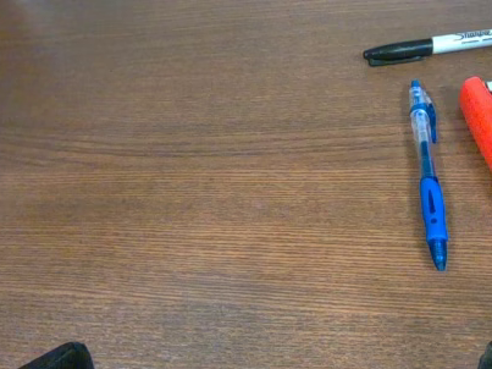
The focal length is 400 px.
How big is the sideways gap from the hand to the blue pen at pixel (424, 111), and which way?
right 88 mm
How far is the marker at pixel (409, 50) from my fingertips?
272 mm
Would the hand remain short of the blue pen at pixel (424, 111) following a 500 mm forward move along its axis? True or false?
false
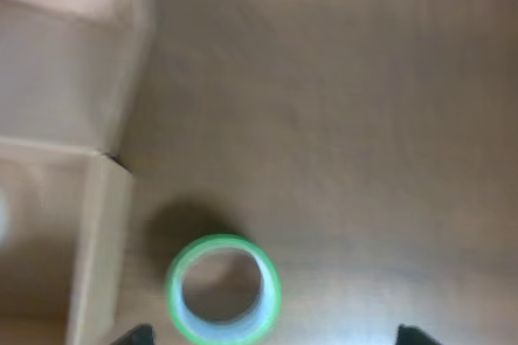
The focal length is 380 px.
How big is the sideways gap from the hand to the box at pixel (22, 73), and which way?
left 169 mm
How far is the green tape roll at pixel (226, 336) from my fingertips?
248 mm
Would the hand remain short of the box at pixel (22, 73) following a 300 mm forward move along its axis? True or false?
false
